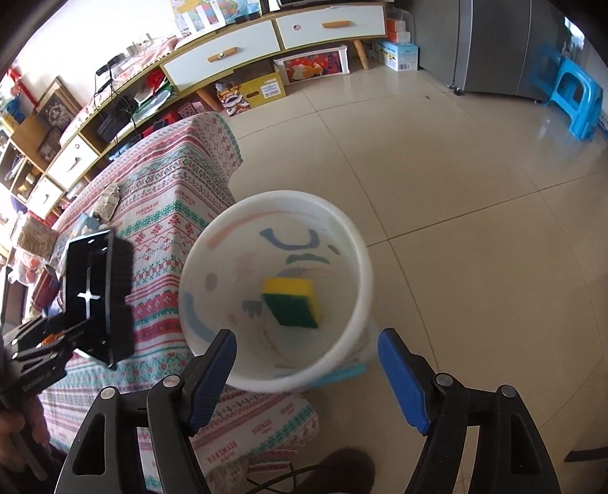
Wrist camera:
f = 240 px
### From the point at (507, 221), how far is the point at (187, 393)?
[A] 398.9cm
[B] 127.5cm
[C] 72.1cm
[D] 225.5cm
[C]

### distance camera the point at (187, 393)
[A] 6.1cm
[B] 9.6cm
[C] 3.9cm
[A]

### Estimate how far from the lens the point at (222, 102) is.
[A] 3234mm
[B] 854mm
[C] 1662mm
[B]

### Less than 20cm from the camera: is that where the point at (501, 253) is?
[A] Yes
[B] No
[B]

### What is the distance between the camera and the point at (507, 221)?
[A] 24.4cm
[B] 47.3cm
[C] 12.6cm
[B]

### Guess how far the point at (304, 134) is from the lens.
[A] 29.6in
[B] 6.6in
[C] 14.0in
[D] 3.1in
[A]

